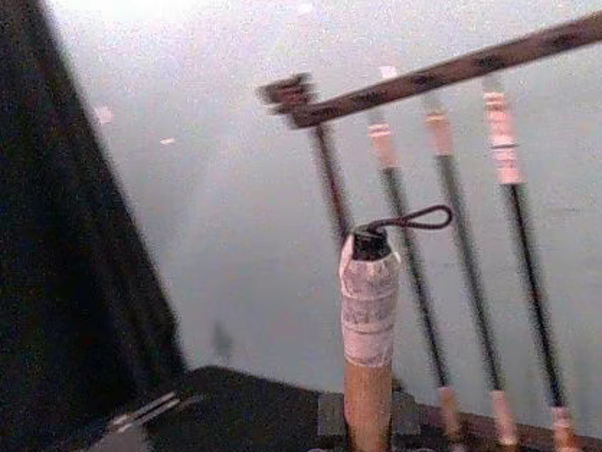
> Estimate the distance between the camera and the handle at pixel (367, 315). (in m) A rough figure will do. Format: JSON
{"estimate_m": 0.12}
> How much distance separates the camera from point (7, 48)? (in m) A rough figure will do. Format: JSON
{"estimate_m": 0.98}
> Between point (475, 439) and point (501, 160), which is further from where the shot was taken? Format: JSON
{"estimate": "point (475, 439)"}
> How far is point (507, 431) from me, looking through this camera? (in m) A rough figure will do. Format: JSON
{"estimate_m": 0.35}
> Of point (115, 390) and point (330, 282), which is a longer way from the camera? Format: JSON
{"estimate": "point (115, 390)"}
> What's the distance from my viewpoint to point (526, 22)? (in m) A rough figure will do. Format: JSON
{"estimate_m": 0.39}
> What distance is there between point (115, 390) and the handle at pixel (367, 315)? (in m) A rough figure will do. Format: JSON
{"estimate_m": 1.01}
